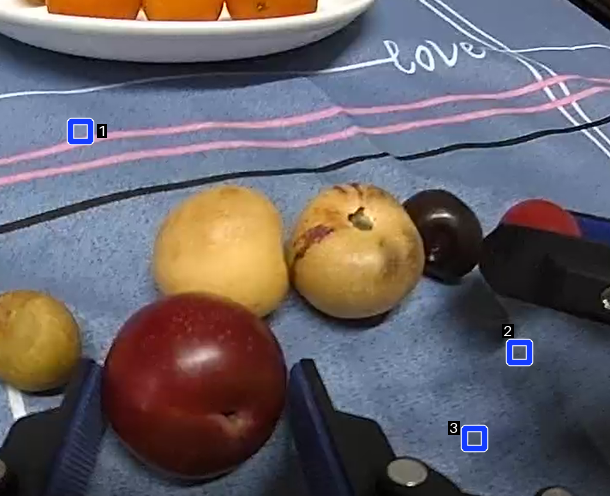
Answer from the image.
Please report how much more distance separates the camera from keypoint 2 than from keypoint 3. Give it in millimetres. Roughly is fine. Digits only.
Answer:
22
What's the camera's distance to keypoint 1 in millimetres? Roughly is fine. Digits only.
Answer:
183
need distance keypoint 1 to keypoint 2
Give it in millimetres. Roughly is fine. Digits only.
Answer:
175
